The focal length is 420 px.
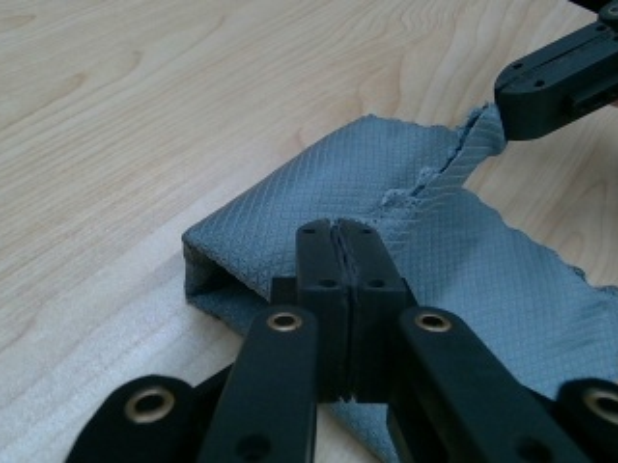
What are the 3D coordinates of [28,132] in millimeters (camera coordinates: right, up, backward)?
(-118, 42, -170)

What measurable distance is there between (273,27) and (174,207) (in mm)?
152

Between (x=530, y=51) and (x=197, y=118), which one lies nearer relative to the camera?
(x=197, y=118)

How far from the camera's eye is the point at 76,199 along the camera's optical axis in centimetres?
15.6

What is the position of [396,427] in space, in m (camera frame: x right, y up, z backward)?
(0.015, -0.035, -0.074)

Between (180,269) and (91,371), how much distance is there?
0.043 meters

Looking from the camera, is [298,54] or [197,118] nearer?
[197,118]

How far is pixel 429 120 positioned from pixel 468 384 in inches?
7.68

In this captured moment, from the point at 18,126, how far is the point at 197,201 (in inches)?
3.34

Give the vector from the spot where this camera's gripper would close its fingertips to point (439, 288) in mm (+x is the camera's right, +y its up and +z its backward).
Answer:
(44, -14, -46)

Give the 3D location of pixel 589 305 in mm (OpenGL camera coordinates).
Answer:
(112, -30, -171)

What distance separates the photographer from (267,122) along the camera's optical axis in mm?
203

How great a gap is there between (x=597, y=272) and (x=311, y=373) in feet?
0.585

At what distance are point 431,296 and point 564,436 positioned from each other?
0.111 metres

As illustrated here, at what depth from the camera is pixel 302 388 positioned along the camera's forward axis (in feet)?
0.188

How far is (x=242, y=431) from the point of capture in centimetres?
5.0

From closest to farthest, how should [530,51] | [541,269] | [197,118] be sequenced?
1. [541,269]
2. [197,118]
3. [530,51]

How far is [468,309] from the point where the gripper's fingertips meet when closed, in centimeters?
7.2

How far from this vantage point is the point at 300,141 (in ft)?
0.653

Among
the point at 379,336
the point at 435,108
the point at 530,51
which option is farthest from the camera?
the point at 530,51

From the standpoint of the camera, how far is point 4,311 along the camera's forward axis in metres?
0.126

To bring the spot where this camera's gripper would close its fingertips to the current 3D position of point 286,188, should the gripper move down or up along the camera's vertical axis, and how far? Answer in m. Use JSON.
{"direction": "up", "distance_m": 0.022}

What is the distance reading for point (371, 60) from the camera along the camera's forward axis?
0.837ft

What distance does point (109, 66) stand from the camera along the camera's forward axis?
8.07 inches

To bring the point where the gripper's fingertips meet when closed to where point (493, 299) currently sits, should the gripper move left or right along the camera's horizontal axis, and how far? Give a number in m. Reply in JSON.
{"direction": "right", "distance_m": 0.064}

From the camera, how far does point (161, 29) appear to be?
0.762 ft
